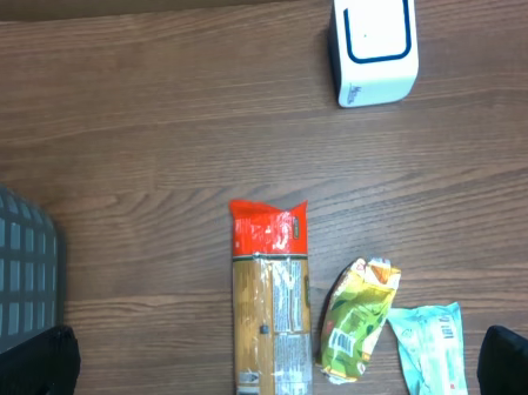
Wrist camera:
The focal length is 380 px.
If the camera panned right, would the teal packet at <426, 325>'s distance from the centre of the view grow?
no
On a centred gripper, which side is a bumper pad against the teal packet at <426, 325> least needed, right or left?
left
